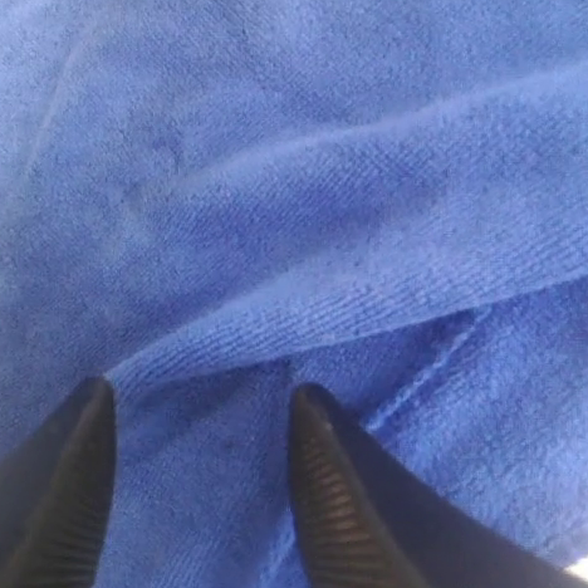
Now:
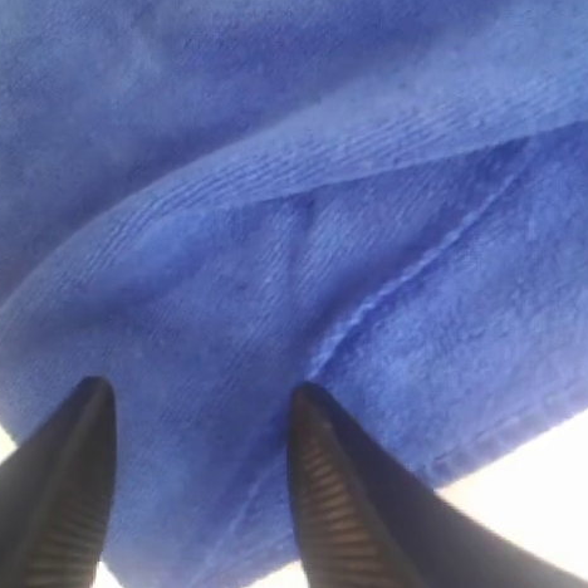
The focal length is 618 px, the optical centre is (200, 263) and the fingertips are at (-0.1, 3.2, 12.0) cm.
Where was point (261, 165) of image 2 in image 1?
[235, 337]
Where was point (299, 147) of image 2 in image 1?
[268, 321]
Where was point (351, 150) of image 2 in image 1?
[314, 324]
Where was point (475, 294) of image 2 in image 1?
[448, 452]
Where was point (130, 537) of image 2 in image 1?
out of view
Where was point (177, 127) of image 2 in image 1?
[164, 292]
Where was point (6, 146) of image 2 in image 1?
[10, 311]
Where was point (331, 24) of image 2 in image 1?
[292, 205]
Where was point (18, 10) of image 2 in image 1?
[20, 192]
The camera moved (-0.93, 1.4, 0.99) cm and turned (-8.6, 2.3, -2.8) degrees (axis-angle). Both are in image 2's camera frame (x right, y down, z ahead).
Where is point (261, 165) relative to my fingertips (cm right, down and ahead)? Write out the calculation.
In image 1: (235, 337)
Lens distortion: small
Without the rotation = (235, 337) rotated by (8.6, -2.3, 2.8) degrees = (209, 245)
Parallax in y = 245 - 165 = 80 px
Pixels from centre = 245 - 263 = -18 px
Depth = (focal length * move down - pixels from centre * move ahead) / parallax = (618 * 1.4 - (-18) * 0.99) / 80 = (865.2 - (-17.82)) / 80 = 883.02 / 80 = 11.0 cm
Right of the camera = (x - centre x) * depth / focal length = (261 - 200) * 11.0 / 618 = 1.1 cm
Down from the camera = (y - centre y) * depth / focal length = (165 - 263) * 11.0 / 618 = -1.7 cm
Offset = (right, down, depth) - fingertips = (1.1, -1.7, 11.0) - (-0.1, 3.2, 12.0) = (1.2, -4.9, -1.0) cm
Between the fingers? no
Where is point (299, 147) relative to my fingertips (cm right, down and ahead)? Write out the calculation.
In image 1: (268, 321)
Lens distortion: small
Without the rotation = (268, 321) rotated by (8.6, -2.3, 2.8) degrees = (242, 231)
Parallax in y = 231 - 147 = 84 px
Pixels from centre = 231 - 263 = -32 px
Depth = (focal length * move down - pixels from centre * move ahead) / parallax = (618 * 1.4 - (-32) * 0.99) / 84 = (865.2 - (-31.68)) / 84 = 896.88 / 84 = 10.7 cm
Right of the camera = (x - centre x) * depth / focal length = (299 - 200) * 10.7 / 618 = 1.7 cm
Down from the camera = (y - centre y) * depth / focal length = (147 - 263) * 10.7 / 618 = -2.0 cm
Offset = (right, down, depth) - fingertips = (1.7, -2.0, 10.7) - (-0.1, 3.2, 12.0) = (1.8, -5.2, -1.3) cm
Between the fingers? no
